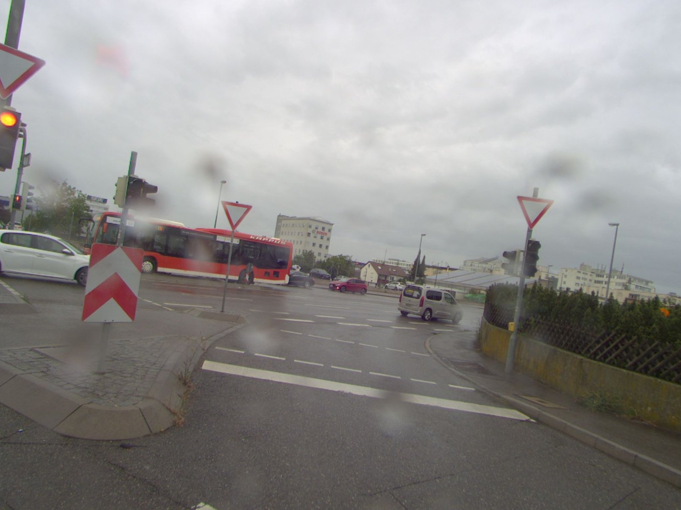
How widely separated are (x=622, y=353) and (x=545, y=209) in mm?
3635

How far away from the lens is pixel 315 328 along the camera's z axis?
12524 millimetres

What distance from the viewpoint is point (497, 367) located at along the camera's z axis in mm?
10582

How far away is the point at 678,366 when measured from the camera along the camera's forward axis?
637 centimetres

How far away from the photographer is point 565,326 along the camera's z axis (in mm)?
8886

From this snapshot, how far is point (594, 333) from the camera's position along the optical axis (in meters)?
7.79

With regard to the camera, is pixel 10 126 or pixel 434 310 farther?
pixel 434 310

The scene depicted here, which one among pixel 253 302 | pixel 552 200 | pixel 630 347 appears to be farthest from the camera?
pixel 253 302

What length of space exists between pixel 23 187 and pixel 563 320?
20.0 m

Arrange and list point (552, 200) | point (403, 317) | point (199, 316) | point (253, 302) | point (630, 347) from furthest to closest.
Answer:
point (403, 317)
point (253, 302)
point (199, 316)
point (552, 200)
point (630, 347)

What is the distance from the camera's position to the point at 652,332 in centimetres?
689

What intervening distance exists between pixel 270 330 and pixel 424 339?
6.61 m

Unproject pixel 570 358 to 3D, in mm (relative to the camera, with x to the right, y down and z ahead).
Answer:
(4524, 1958, 8224)

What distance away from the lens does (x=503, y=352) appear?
11396 mm

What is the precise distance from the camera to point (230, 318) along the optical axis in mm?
10807

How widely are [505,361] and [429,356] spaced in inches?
81.4

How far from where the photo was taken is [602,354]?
7594mm

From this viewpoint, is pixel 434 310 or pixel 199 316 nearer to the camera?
pixel 199 316

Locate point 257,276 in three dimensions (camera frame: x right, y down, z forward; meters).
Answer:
(-5.40, 1.36, 27.07)

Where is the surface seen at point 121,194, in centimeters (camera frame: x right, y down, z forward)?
(-438, -117, 841)

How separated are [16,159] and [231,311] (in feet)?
20.5

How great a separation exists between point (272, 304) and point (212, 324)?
7333mm
